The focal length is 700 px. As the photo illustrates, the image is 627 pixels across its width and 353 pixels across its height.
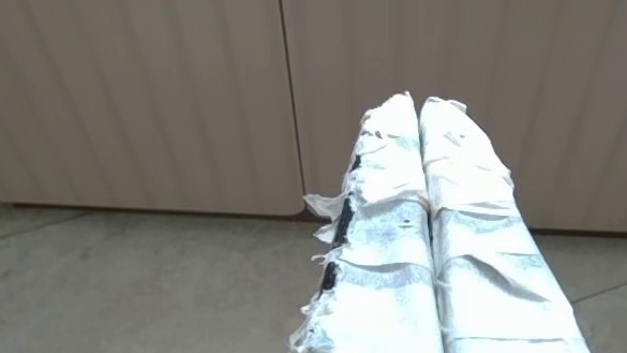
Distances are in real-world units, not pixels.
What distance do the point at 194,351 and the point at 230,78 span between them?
0.330 m

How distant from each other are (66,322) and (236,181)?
26.8cm

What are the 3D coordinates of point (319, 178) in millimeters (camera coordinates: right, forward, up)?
(9, 822, -3)

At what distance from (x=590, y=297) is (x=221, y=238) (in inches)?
18.66

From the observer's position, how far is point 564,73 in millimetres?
655

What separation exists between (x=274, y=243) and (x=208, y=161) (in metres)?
0.161

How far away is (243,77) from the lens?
2.321ft

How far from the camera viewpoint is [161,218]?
0.961m

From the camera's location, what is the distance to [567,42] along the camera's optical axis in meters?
0.625

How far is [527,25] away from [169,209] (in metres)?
0.507

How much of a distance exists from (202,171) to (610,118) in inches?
18.07

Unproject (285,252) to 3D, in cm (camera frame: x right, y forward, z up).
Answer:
(-3.4, 91.0, -9.8)

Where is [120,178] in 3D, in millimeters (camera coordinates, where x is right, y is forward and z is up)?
(-232, 866, -3)

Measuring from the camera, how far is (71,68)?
72.4 centimetres

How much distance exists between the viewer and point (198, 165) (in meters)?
0.829

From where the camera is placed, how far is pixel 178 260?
91.5cm

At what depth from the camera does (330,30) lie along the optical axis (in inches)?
25.45

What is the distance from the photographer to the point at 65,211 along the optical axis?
98.0 cm
